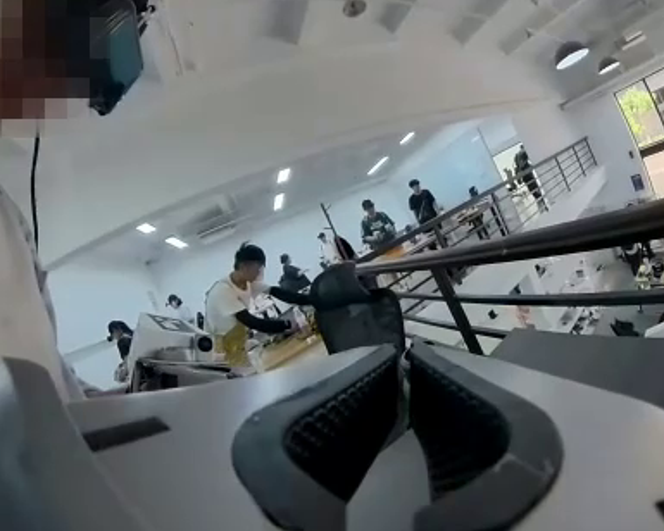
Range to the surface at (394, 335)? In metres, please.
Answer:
1.030
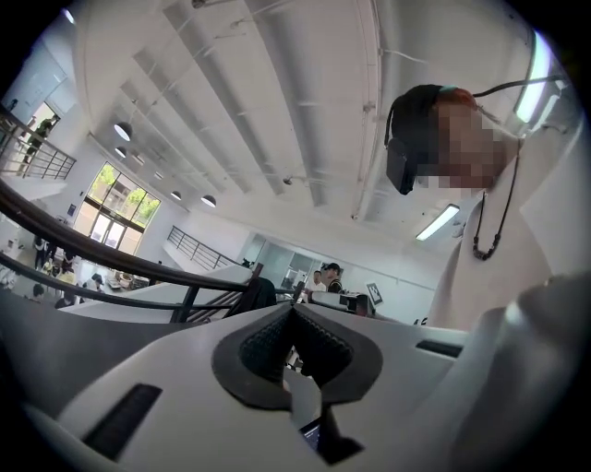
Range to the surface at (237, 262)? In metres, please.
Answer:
4.442
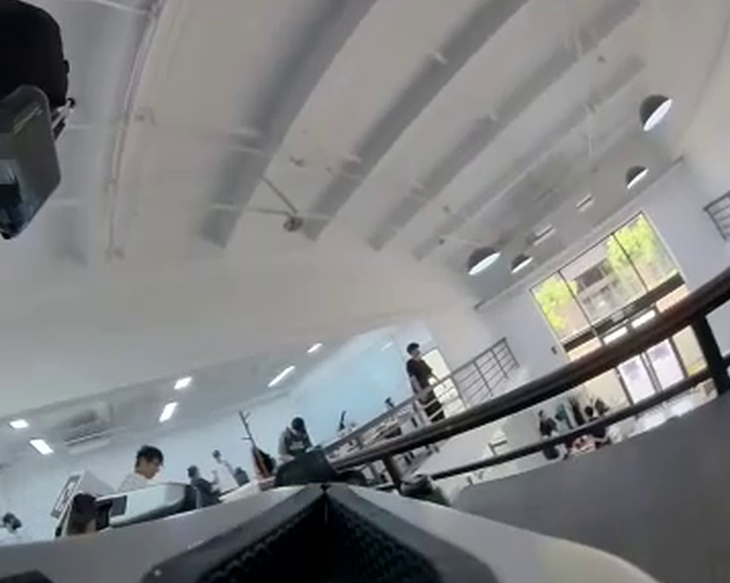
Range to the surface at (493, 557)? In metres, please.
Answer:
0.054
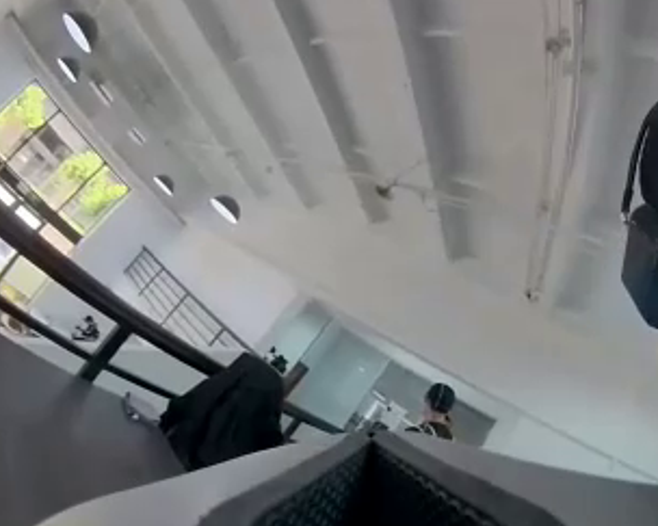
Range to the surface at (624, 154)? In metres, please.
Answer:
1.404
